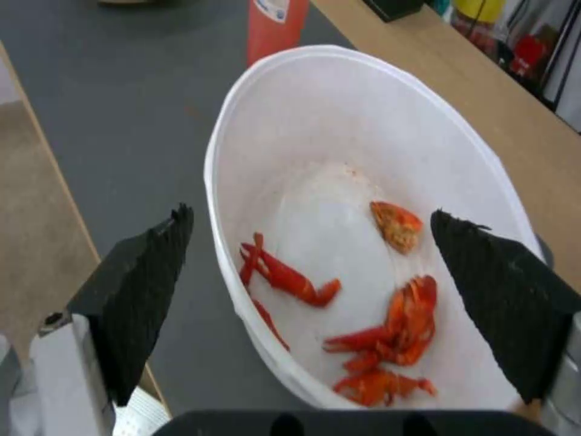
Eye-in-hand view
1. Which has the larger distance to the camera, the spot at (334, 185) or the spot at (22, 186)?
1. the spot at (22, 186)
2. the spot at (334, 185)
1
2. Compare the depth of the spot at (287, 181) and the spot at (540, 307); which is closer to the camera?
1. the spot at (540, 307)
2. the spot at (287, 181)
1
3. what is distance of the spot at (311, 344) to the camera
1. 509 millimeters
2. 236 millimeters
2
